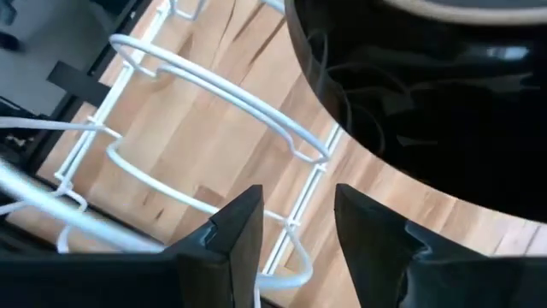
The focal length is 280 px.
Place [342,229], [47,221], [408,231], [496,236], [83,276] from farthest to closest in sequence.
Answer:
[496,236] → [47,221] → [342,229] → [408,231] → [83,276]

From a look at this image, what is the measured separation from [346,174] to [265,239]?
0.412 ft

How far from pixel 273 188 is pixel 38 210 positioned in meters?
0.26

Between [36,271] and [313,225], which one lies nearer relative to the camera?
[36,271]

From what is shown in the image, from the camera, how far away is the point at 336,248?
0.33 m

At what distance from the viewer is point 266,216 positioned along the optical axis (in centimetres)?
32.5

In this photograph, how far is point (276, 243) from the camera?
326 mm

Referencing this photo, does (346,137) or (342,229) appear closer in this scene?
(342,229)

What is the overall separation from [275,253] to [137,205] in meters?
0.17

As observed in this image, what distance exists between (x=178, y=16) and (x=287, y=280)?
33.1cm

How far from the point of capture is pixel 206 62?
0.32 m

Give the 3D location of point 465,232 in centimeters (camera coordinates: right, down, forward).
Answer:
(25.1, 10.0, 35.4)

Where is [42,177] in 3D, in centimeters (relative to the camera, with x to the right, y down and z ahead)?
(-24.9, 2.4, 29.8)

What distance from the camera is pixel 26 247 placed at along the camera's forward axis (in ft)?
0.94

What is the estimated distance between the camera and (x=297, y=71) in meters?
0.33

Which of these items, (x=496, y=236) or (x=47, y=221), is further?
(x=496, y=236)

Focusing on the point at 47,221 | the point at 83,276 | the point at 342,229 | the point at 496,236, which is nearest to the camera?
the point at 83,276

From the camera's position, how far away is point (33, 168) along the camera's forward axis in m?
0.30

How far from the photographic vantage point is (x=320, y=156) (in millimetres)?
335

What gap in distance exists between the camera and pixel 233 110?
32.2 cm

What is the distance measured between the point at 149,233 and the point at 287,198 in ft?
0.53

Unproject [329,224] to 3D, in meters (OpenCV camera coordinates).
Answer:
(0.070, 0.084, 0.334)

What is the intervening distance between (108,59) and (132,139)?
0.09 meters
